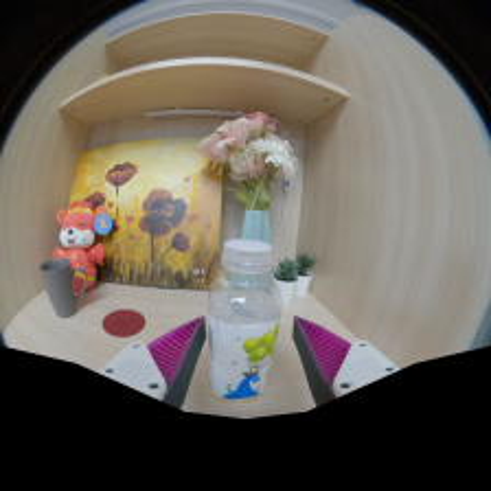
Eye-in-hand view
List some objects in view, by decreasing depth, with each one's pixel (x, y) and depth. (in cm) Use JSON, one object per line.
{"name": "small potted succulent", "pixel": [303, 261], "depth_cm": 46.1}
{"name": "yellow flower painting", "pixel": [163, 200], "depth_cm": 43.7}
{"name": "small potted succulent", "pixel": [286, 272], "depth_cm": 42.7}
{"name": "blue vase", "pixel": [255, 224], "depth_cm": 41.1}
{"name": "pink flower bouquet", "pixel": [248, 147], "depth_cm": 36.0}
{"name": "red round coaster", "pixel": [123, 323], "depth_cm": 27.3}
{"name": "clear plastic bottle", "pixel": [244, 301], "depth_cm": 13.6}

